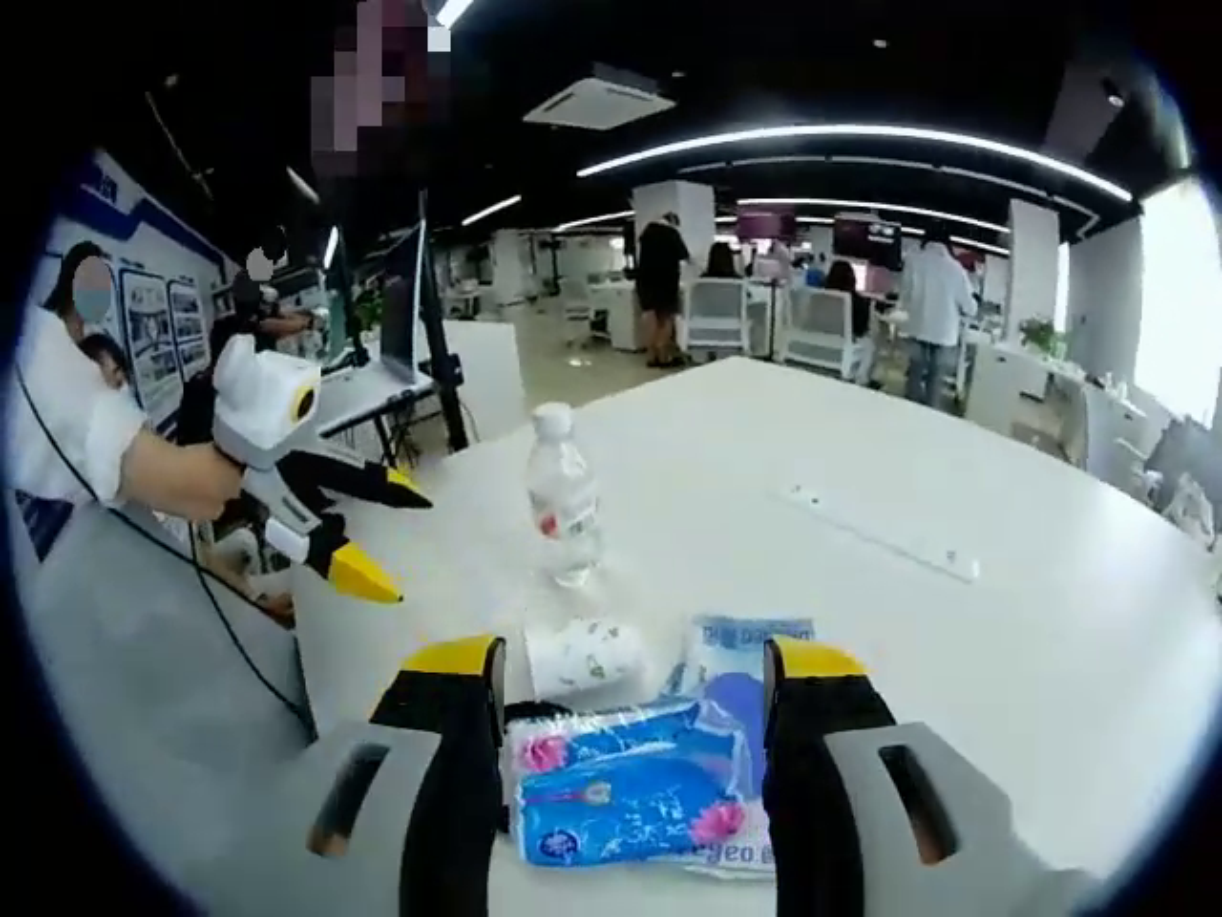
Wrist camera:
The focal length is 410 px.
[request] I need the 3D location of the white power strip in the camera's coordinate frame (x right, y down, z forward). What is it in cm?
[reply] [25.4, 4.9, 47.2]
